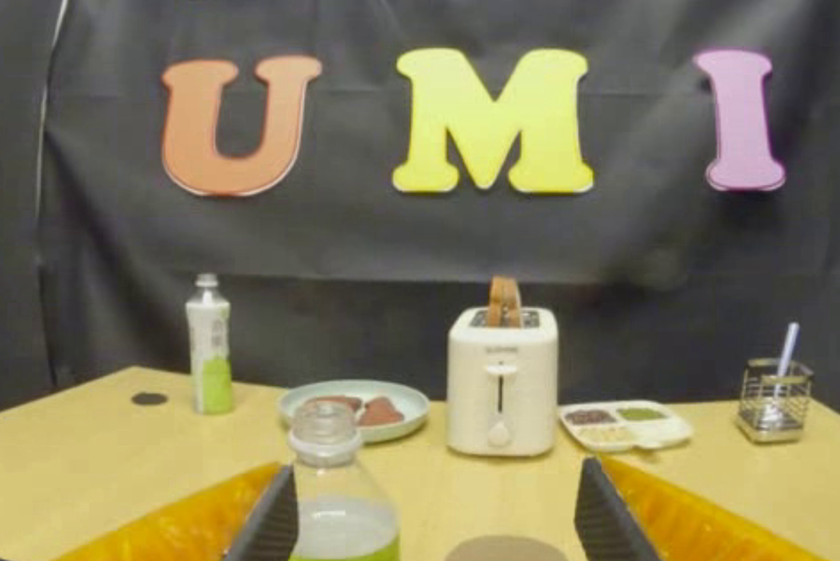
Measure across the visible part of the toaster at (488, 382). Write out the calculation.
Actual span ≈ 11.7 cm
Opposite edges: (447, 382), (557, 382)
Span in pixels = 557 − 447 = 110 px
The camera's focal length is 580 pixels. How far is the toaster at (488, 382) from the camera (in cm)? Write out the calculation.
Depth = focal length × actual span ÷ span in pixels = 580 × 11.7 ÷ 110 = 61.7 cm
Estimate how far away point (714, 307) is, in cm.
89.0
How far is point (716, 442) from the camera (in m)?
0.591
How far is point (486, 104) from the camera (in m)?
0.941
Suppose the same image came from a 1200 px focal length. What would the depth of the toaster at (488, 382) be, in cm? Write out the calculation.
Depth = focal length × actual span ÷ span in pixels = 1200 × 11.7 ÷ 110 = 127.6 cm
